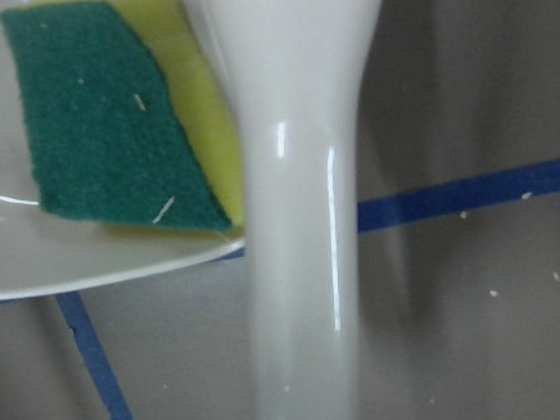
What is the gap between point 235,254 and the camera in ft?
0.65

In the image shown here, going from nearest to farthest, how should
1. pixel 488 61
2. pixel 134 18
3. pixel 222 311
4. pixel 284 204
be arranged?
pixel 284 204, pixel 134 18, pixel 488 61, pixel 222 311

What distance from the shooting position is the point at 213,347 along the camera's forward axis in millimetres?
214

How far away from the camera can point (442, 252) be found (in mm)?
189

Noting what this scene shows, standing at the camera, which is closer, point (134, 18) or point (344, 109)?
point (344, 109)

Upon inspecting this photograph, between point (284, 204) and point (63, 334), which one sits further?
point (63, 334)

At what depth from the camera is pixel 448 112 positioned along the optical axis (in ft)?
0.57

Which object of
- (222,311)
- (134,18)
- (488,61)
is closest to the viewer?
(134,18)

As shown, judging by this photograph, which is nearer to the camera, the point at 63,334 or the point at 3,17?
the point at 3,17

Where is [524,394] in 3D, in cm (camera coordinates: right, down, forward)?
(8.3, 6.3, 20.2)

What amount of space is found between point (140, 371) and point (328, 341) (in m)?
0.12

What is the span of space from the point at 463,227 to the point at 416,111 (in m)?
0.04

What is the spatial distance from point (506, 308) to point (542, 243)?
2.4 centimetres

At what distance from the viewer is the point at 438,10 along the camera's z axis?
0.543ft

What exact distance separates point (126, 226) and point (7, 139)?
0.177 ft

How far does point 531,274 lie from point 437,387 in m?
0.05

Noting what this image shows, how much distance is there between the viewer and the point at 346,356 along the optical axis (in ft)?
0.40

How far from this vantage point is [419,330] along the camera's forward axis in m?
0.20

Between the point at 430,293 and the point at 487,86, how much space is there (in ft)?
0.22

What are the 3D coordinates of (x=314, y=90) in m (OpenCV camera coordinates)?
(0.006, -0.023, 0.116)

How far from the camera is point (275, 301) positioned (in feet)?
0.40

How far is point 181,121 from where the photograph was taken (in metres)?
0.15

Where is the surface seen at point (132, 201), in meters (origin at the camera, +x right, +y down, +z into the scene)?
(-0.040, -0.002, 0.160)
